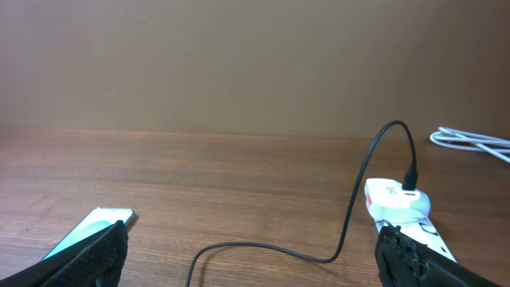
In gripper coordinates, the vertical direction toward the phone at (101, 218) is down.
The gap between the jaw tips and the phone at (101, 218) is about 0.361 m.
